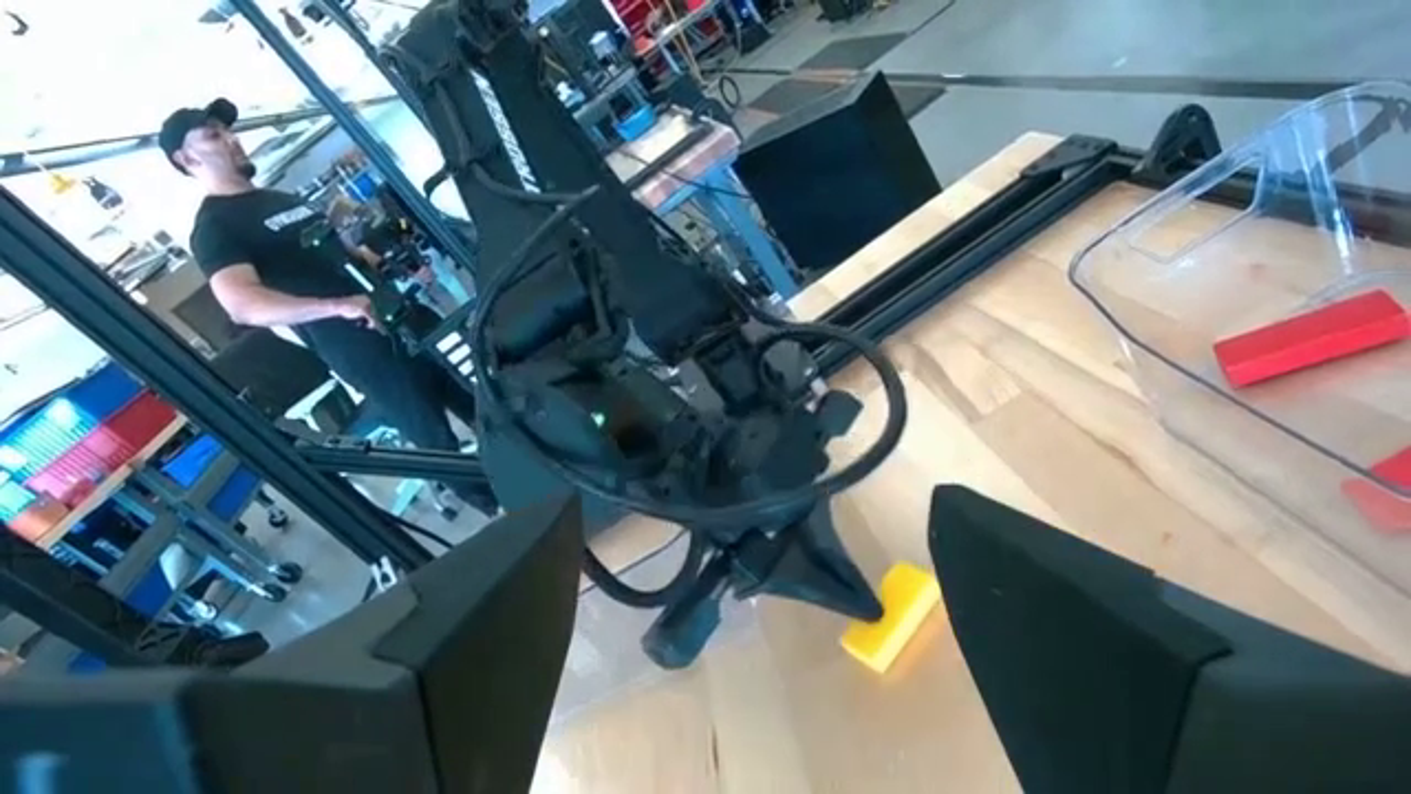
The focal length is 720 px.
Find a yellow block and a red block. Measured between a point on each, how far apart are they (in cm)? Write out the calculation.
Yellow block: pixel (874, 640), depth ≈ 40.7 cm
Red block: pixel (1354, 323), depth ≈ 36.4 cm
Offset in the image plane ≈ 29.6 cm
Depth offset = 40.7 - 36.4 = 4.3 cm
Distance = √(offset in the image plane² + depth offset²) = √(29.6² + 4.3²) = 29.9 cm
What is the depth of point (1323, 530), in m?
0.313
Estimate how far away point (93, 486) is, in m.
3.142
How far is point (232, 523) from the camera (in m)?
3.499
